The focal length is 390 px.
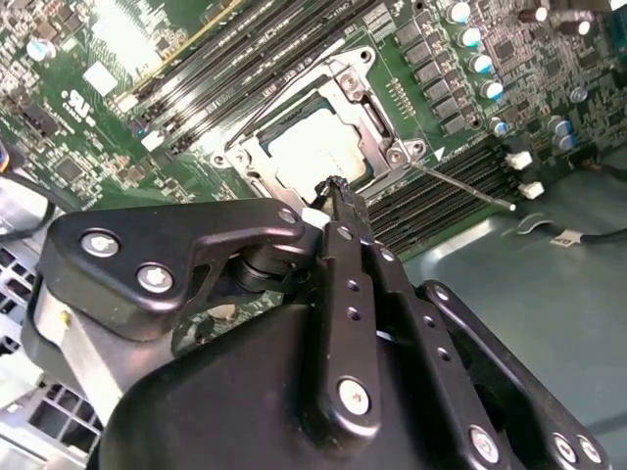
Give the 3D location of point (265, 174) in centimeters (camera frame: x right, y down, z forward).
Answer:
(-2.6, -3.1, 21.4)

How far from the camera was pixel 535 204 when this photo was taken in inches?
8.80

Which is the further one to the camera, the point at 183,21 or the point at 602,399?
the point at 183,21

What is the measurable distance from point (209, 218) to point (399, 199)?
0.151 metres

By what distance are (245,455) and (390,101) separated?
0.602 feet

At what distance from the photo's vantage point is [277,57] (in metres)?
0.188

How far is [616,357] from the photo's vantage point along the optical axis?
0.142 m

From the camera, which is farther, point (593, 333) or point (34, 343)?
point (593, 333)

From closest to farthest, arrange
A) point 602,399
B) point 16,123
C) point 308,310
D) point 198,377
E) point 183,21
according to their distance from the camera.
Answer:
1. point 198,377
2. point 308,310
3. point 602,399
4. point 183,21
5. point 16,123

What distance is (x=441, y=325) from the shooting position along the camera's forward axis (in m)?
0.098

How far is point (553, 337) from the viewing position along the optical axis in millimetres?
162

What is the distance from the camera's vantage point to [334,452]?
0.201 ft

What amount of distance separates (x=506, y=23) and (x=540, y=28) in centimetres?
1.7

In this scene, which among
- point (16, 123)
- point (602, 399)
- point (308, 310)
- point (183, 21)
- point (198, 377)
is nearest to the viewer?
point (198, 377)

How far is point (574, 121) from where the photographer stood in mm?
207

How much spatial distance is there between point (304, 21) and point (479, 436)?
179 mm

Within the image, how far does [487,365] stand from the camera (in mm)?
103

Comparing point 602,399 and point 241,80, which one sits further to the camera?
point 241,80

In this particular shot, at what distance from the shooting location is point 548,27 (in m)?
0.184

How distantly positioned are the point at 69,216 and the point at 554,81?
223mm

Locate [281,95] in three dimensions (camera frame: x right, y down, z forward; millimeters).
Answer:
(-16, -70, 198)

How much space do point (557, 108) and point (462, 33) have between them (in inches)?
2.72

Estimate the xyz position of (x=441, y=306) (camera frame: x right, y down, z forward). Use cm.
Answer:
(3.9, 2.2, 11.6)
